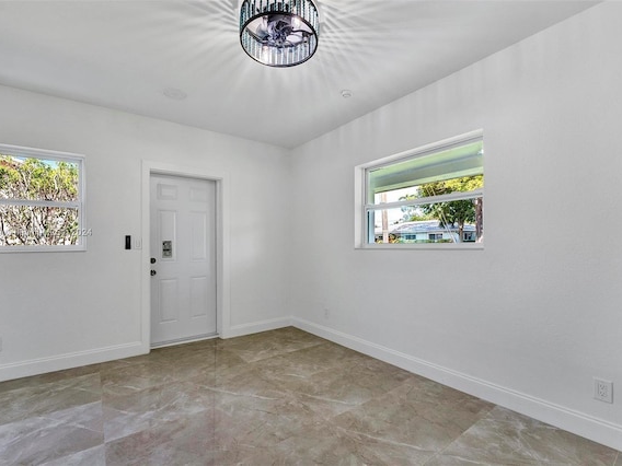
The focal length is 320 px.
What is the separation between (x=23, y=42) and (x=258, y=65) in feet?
5.32

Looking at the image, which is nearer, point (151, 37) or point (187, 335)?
point (151, 37)

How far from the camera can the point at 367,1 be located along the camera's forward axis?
1.88 meters

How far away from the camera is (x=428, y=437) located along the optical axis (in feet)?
6.52

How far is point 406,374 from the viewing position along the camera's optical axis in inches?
114

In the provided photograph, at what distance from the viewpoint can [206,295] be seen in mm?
4046

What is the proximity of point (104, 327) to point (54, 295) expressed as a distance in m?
0.55

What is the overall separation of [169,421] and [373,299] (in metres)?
2.12

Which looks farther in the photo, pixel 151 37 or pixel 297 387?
pixel 297 387

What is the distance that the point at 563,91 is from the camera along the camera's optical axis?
2.10m

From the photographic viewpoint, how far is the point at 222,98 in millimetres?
3073

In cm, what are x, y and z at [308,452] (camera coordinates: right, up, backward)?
(-2, -126, -183)

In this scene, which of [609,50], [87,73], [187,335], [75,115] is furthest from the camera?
[187,335]

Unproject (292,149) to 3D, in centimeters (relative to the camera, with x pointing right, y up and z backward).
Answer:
(-27, 122, -465)

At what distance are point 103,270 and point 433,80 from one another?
361cm

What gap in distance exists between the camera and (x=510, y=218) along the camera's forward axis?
2339 millimetres

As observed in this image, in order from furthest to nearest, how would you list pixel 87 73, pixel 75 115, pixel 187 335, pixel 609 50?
pixel 187 335 > pixel 75 115 > pixel 87 73 > pixel 609 50

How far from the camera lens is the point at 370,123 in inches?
135

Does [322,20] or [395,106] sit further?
[395,106]

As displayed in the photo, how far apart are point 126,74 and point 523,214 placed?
3.26 m

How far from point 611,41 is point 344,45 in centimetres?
158

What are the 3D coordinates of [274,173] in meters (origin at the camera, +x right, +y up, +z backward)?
(-0.52, 0.85, -4.51)

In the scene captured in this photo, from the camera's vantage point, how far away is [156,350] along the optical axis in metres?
3.49
